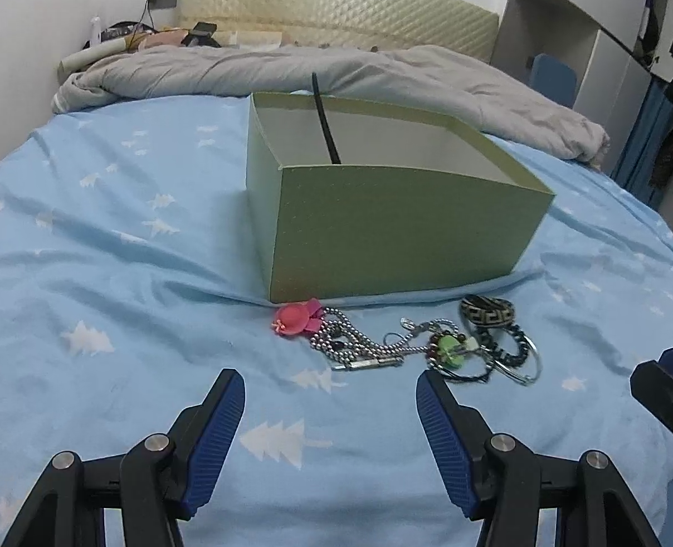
the open green box located at (393, 229) depth value ... 23.1 centimetres
depth to the grey duvet located at (337, 73) ... 68.8 centimetres
deeper of the spot at pixel (136, 254) and the padded headboard located at (337, 6) ... the padded headboard located at (337, 6)
measured depth of the spot at pixel (566, 289) ... 32.9 centimetres
distance between the black strip located at (322, 120) and the open green box located at (393, 229) ... 15.3 centimetres
